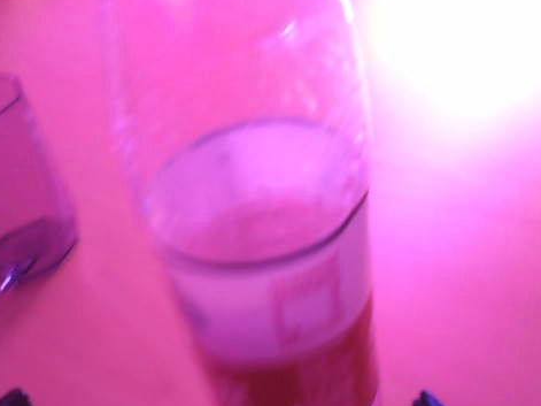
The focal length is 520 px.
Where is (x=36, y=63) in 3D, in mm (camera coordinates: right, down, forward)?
(-265, -157, 596)

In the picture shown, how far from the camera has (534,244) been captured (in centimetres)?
28.3

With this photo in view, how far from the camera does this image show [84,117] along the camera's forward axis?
477 millimetres

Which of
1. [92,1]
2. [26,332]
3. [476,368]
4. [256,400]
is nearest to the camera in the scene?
[256,400]

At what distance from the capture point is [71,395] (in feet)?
0.833

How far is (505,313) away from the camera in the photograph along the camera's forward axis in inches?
9.95

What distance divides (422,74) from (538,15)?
0.487 ft

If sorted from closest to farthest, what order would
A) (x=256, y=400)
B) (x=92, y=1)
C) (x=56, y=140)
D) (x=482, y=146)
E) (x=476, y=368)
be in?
(x=256, y=400)
(x=476, y=368)
(x=482, y=146)
(x=56, y=140)
(x=92, y=1)

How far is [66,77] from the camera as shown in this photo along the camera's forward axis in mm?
554

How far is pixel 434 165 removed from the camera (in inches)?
13.73

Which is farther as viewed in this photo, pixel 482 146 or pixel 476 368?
pixel 482 146

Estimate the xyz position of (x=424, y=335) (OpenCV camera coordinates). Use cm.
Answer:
(7.4, 6.3, 25.0)

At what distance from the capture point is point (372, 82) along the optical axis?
447 millimetres

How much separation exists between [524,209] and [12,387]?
293 millimetres

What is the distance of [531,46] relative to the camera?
0.451 meters

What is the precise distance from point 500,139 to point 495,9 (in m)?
0.226

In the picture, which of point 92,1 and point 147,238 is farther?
point 92,1

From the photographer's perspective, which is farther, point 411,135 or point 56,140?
point 56,140

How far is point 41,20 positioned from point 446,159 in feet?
1.983

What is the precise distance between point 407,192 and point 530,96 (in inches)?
5.70

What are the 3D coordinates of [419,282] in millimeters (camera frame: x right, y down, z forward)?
(79, 42, 275)

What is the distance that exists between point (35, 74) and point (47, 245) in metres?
0.331

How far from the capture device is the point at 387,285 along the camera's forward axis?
27.6cm
